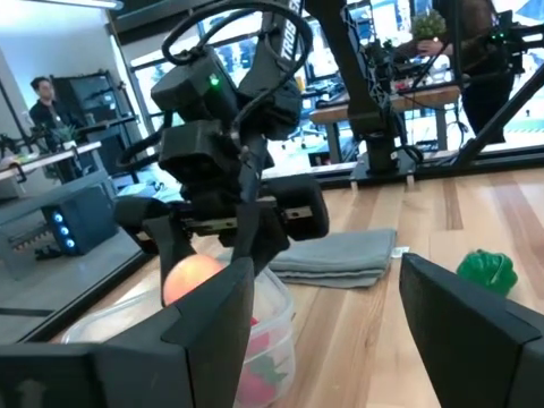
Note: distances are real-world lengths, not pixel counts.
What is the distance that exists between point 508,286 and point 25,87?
4.77m

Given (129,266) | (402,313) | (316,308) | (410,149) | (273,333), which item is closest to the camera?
(273,333)

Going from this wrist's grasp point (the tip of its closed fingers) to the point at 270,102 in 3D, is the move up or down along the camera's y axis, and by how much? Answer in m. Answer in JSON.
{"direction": "up", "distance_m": 0.125}

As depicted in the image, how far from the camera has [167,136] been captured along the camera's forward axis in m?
0.30

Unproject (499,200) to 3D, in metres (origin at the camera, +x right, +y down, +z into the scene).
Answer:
(0.345, -0.006, 0.538)

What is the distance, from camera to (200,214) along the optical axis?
328mm

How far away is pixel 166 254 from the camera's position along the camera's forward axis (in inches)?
12.02

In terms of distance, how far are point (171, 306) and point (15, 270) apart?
3.86 m

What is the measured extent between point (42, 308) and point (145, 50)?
3.51 m

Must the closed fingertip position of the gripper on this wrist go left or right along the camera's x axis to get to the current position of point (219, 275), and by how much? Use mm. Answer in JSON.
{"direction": "left", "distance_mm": 29}

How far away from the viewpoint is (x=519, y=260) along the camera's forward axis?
0.39 m

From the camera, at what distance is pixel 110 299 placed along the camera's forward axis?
547 mm

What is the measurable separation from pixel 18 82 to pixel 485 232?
469.9cm

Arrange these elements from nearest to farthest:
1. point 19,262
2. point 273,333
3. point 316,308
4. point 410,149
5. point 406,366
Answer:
point 273,333 → point 406,366 → point 316,308 → point 410,149 → point 19,262

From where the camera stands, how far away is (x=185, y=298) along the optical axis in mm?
78

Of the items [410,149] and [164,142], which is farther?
[410,149]

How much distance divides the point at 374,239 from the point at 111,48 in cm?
528.8

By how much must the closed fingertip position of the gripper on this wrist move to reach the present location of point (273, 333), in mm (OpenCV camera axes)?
(-14, 77, 166)

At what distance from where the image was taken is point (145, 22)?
4631mm

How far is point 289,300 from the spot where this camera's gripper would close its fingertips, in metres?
0.18

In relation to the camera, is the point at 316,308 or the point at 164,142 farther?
the point at 316,308

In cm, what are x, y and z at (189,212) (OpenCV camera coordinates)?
(-7.2, 0.8, 33.0)

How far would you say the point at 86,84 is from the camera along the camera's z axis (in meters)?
4.24

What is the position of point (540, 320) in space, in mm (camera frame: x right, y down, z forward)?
(48, 21, 63)

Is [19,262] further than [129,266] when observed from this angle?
Yes

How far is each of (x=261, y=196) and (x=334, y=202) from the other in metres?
0.41

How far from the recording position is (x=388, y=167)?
28.07 inches
